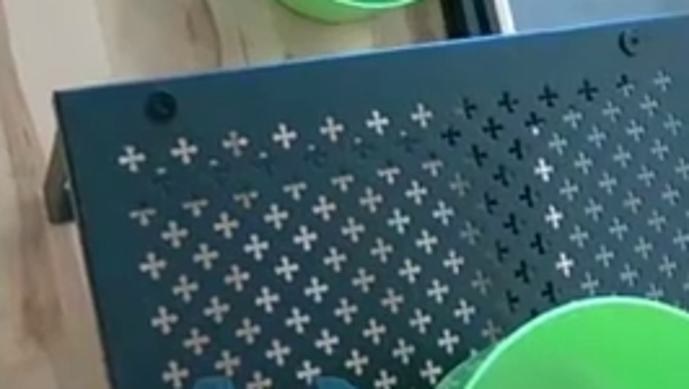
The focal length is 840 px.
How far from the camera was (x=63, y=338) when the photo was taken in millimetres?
368

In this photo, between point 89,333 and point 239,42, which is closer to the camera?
point 89,333

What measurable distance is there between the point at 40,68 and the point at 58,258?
0.09 m

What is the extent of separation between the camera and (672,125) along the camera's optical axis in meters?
0.32

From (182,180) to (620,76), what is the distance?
161 millimetres

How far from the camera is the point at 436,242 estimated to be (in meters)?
0.28

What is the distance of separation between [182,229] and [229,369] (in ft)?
0.14

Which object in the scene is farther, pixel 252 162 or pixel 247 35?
pixel 247 35

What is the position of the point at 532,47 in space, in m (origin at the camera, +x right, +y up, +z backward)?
(0.062, 0.049, -0.305)

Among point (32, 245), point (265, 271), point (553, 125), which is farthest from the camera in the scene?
point (32, 245)

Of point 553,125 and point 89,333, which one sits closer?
point 553,125

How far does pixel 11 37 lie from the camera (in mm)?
388

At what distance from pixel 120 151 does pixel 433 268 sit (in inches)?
4.11

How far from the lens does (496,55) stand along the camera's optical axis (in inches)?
11.74

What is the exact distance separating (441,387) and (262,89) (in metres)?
0.10

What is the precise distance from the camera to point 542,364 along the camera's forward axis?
26.3 cm

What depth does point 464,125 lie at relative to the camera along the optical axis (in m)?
0.29

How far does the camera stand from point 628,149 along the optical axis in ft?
1.02

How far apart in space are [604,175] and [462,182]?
54 mm

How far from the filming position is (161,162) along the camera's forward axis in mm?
247

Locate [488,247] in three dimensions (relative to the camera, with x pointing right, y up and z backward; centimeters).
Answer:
(4.5, -1.8, -28.3)

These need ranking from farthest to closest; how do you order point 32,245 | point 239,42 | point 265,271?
point 239,42
point 32,245
point 265,271

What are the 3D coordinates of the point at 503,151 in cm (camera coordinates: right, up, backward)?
(5.1, 1.3, -29.2)
